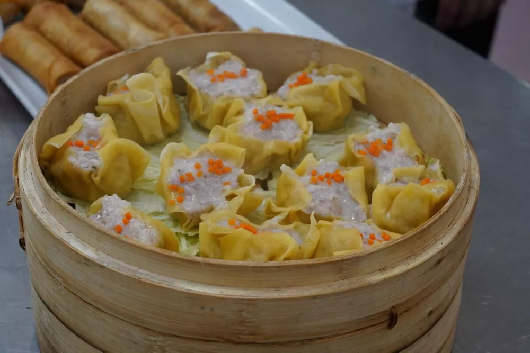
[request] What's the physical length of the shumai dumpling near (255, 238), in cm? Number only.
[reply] 5.9
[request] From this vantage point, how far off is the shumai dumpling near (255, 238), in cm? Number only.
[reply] 43.4
